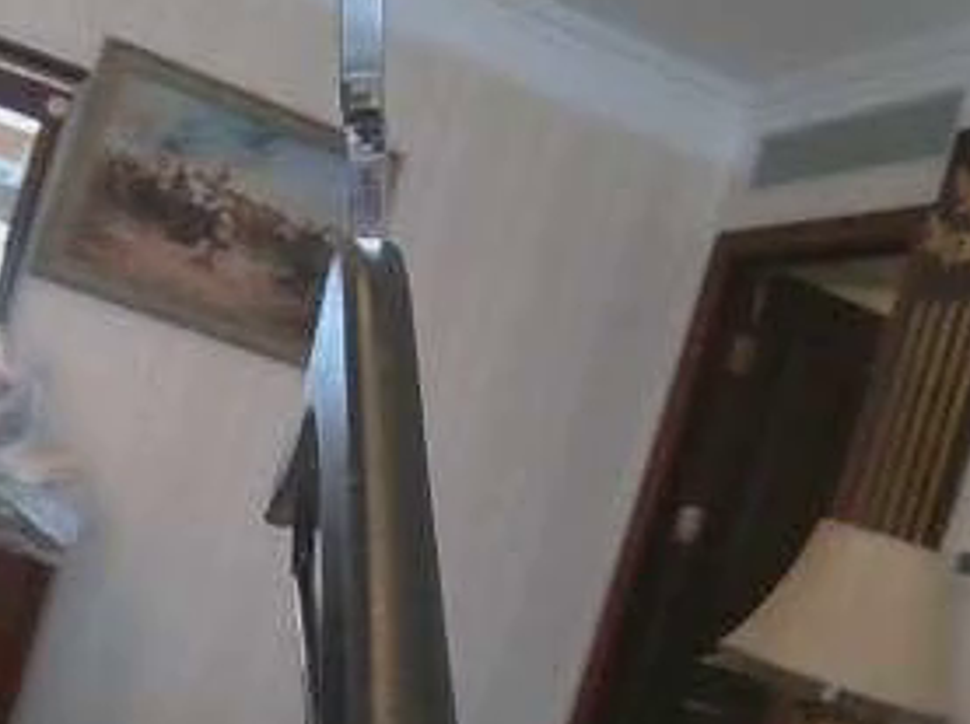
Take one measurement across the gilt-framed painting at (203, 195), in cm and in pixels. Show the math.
Real span: about 60.7 cm
Edges: (161, 318), (241, 90)
Span in pixels = sqrt((241 - 161)^2 + (318 - 90)^2) = 242 px
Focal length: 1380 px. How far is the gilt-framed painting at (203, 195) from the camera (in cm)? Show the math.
Distance = focal length * real span / span in pixels = 1380 * 60.7 / 242 = 346.1 cm
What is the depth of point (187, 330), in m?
3.485
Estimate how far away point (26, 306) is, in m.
3.364
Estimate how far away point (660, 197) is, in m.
3.829
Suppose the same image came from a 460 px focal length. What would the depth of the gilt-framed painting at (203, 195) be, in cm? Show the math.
Distance = focal length * real span / span in pixels = 460 * 60.7 / 242 = 115.4 cm
